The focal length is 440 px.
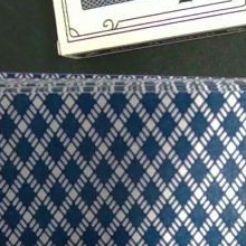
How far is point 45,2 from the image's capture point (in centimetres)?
22.1

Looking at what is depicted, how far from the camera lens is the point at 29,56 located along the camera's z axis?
225 mm

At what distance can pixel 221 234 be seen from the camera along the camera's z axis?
61 millimetres

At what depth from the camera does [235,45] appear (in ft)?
0.645

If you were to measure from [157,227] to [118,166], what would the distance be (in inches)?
0.41

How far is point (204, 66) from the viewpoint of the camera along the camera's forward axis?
20.1 cm

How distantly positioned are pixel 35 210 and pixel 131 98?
0.070ft

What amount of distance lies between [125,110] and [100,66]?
0.156 metres

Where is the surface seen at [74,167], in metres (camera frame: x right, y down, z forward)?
(-0.007, 0.006, 0.062)

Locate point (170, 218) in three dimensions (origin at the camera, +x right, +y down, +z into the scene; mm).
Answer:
(7, 14, 61)

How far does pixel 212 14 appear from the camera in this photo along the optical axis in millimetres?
182

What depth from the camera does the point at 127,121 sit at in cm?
6.1

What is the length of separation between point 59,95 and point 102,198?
0.051ft

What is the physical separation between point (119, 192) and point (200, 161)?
0.012 m

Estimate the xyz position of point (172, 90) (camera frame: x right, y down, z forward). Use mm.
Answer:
(7, -4, 61)

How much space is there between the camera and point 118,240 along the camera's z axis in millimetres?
62

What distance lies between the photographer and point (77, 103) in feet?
0.203

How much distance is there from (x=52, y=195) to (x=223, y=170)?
0.024m
